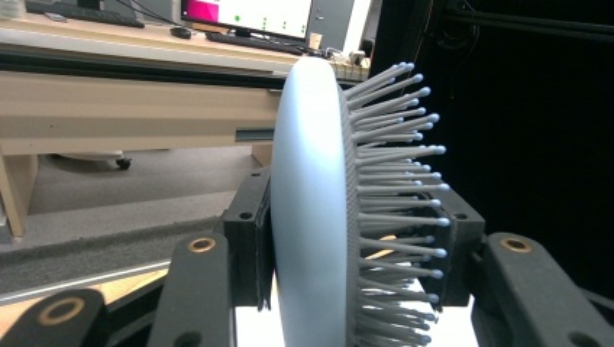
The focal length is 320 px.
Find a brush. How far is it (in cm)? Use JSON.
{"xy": [351, 200], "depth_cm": 7.2}
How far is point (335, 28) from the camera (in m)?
5.01
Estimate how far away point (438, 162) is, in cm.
139.4
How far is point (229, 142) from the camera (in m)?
1.41
